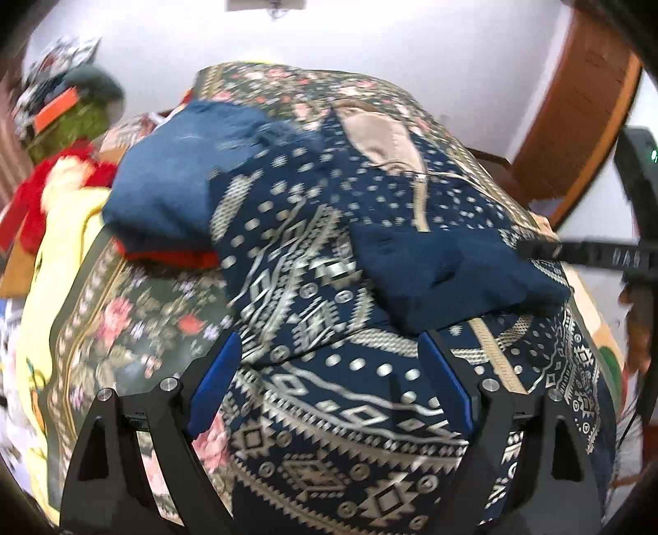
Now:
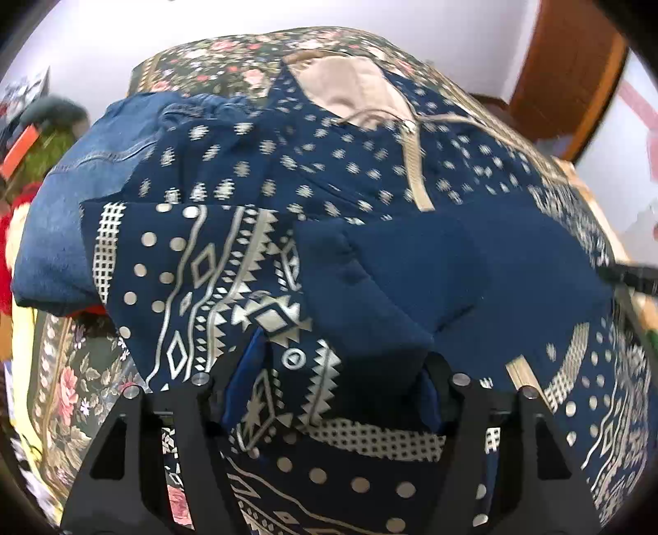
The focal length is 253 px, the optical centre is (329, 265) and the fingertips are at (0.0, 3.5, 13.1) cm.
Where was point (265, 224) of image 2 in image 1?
[336, 217]
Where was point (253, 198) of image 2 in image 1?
[327, 202]
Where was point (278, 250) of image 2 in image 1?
[338, 235]
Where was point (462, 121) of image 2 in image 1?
[458, 177]
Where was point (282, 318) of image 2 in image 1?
[343, 268]
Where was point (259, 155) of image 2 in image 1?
[330, 177]
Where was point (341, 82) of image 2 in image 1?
[379, 137]
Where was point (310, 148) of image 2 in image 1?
[354, 180]
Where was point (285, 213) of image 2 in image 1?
[345, 215]
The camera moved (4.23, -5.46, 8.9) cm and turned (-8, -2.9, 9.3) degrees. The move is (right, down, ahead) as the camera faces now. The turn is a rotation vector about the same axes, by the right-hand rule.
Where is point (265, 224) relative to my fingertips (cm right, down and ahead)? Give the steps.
Match in image 1: (336, 217)
Lens distortion: small
With the camera's turn undone = (336, 217) rotated by (8, 2.9, -9.3) degrees = (338, 178)
Shift in x = 338 − 265 = 73 px
Pixels from centre = 338 − 329 = 9 px
Depth = (focal length × move right − pixels from centre × move ahead) ÷ shift = (253 × 4.23 − 9 × 8.9) ÷ 73 = (1070.19 − 80.1) ÷ 73 = 990.09 ÷ 73 = 13.6 cm
Right of the camera ≈ -3.6 cm
Down from the camera ≈ -2.3 cm
From the fingertips = (right, down, depth) − fingertips = (-3.6, -2.3, 13.6) − (0.0, 3.5, 13.1) = (-3.6, -5.8, 0.5) cm
Between the fingers? no
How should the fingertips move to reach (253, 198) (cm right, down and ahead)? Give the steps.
Match in image 1: (327, 202)
Lens distortion: small
With the camera's turn undone = (327, 202) rotated by (8, 2.9, -9.3) degrees = (326, 163)
Shift in x = 326 − 253 = 73 px
Pixels from centre = 326 − 329 = -3 px
Depth = (focal length × move right − pixels from centre × move ahead) ÷ shift = (253 × 4.23 − (-3) × 8.9) ÷ 73 = (1070.19 − (-26.7)) ÷ 73 = 1096.89 ÷ 73 = 15.0 cm
Right of the camera ≈ -4.8 cm
Down from the camera ≈ -4.2 cm
From the fingertips = (right, down, depth) − fingertips = (-4.8, -4.2, 15.0) − (0.0, 3.5, 13.1) = (-4.8, -7.7, 1.9) cm
Between the fingers? no
